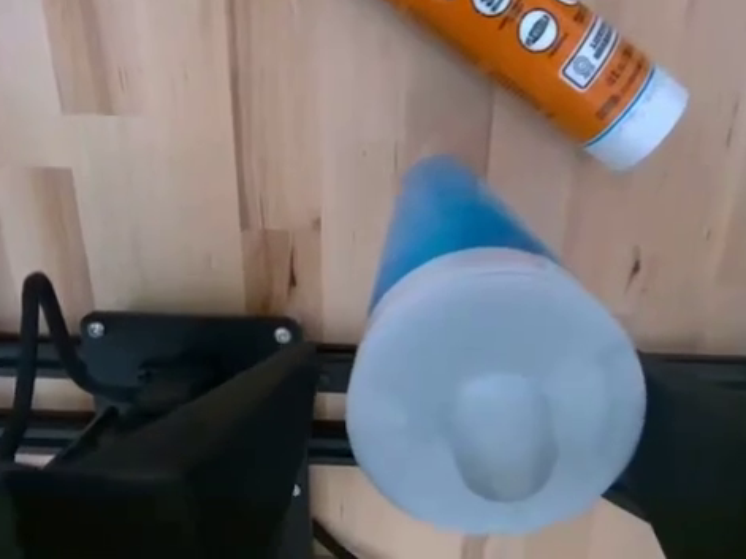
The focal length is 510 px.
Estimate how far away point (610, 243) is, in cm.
29.6
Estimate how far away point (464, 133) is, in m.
0.276
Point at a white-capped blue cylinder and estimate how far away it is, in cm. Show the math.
Position in the image: (494, 417)
Edge pixels: (365, 471), (567, 273)
Size in the image = sqrt((567 - 365)^2 + (471 - 273)^2) = 283 px
True size: about 4.7 cm
Distance from the camera = focal length * true size / size in the image = 510 * 4.7 / 283 = 8.5 cm
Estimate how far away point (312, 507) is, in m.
0.347
